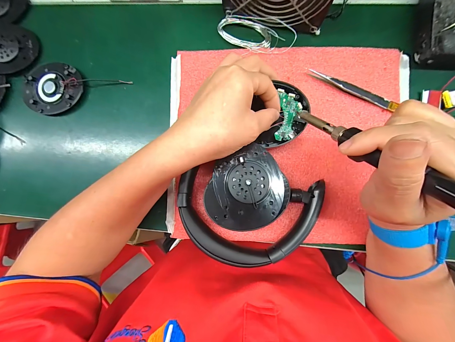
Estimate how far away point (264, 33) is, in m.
0.237
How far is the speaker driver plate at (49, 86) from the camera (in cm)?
27.0
